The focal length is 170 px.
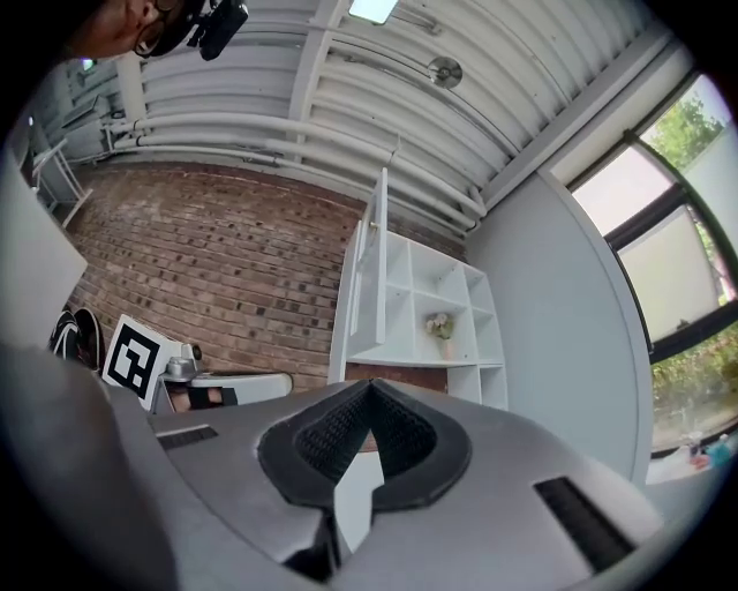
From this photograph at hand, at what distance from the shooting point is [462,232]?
1.630 meters

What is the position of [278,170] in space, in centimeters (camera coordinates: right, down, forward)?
(-78.8, -104.5, 119.4)

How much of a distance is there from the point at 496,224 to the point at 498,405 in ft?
5.243

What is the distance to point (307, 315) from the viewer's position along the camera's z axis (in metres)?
0.875

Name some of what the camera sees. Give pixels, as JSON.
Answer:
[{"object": "door", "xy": [371, 271]}]

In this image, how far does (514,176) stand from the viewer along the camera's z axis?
45.33 inches

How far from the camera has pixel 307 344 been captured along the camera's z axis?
818 mm

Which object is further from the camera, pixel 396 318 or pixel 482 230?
pixel 482 230

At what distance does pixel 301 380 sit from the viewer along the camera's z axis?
2.428 ft

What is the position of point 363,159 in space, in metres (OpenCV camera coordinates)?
(-0.066, -1.186, 1.326)

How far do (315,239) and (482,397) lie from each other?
4.964 feet

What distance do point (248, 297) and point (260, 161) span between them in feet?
3.961

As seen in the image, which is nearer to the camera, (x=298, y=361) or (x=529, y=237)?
(x=298, y=361)

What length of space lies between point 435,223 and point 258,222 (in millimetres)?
1653

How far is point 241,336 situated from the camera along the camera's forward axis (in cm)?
70.3

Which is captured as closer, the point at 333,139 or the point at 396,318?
the point at 396,318

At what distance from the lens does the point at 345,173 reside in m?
1.284

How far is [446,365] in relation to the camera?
799 millimetres
